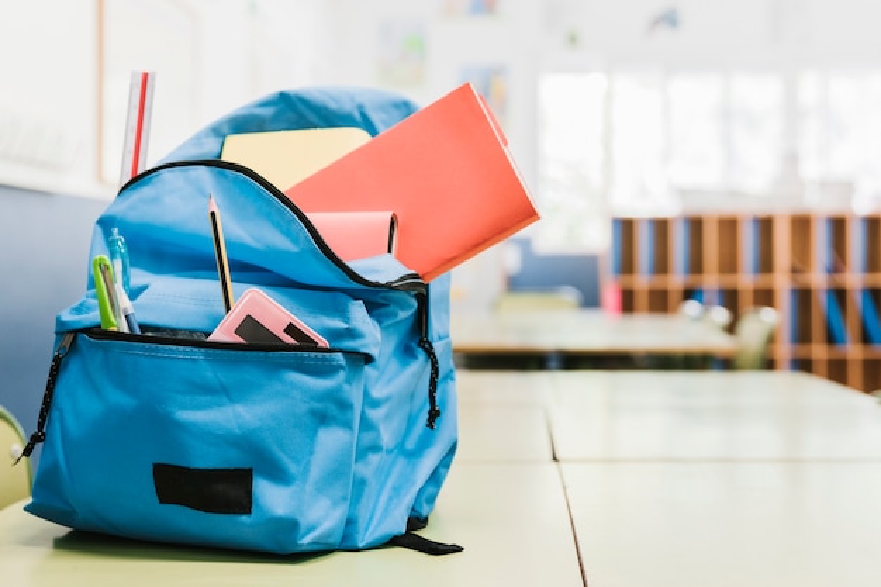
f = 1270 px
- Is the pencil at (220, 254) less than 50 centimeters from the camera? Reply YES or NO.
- NO
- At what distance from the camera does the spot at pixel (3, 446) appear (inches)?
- 52.0 inches
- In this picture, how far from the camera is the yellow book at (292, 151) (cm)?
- 125.2 centimeters
